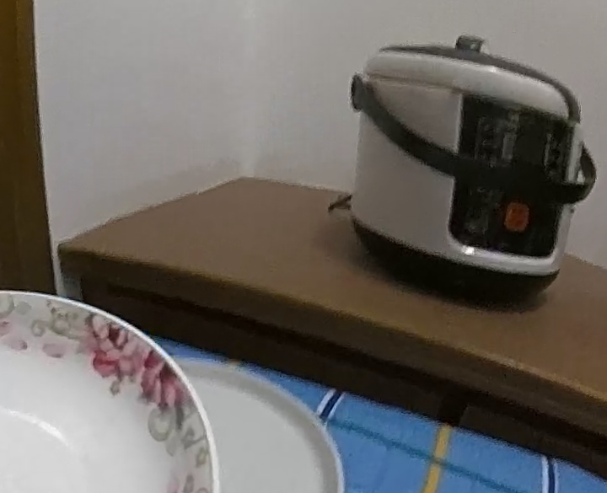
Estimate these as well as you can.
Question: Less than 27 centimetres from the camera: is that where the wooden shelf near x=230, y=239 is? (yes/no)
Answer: No.

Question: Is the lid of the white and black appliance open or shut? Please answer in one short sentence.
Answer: The lid of the appliance is shut.

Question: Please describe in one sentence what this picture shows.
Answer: A white and black rice cooker stands on a brown wooden surface, with a floral bowl and a plain pale plate on a blue patterned cloth in the foreground.

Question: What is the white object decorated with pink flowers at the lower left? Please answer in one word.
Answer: Bowl

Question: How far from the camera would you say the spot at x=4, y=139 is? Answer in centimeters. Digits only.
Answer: 36

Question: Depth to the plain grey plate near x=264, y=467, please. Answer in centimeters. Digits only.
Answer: 27

